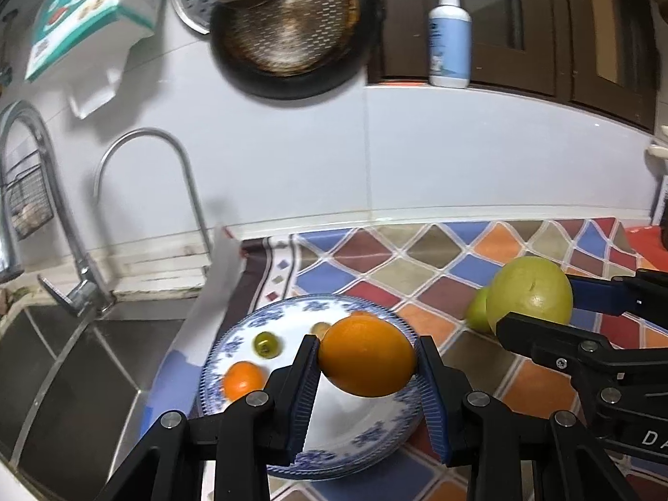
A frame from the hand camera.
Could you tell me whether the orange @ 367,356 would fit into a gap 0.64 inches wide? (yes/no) no
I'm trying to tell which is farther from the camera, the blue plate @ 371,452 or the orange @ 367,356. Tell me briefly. the blue plate
